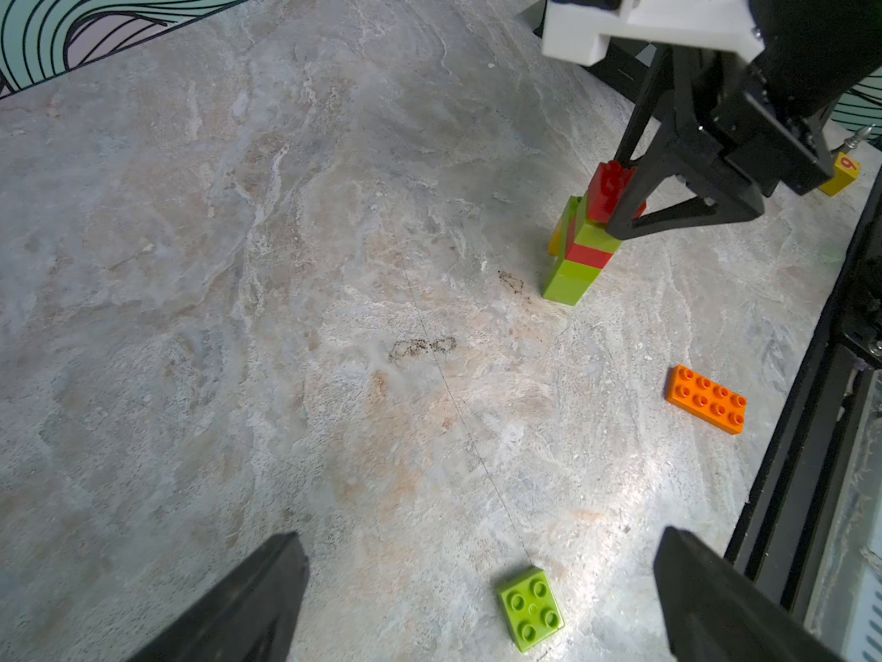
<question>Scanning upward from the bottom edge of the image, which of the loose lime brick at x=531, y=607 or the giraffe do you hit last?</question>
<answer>the giraffe</answer>
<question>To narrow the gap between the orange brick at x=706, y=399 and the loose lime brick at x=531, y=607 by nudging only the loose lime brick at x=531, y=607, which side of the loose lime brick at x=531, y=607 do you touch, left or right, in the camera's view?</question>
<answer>left</answer>
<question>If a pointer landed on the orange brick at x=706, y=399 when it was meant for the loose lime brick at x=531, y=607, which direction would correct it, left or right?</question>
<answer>left</answer>
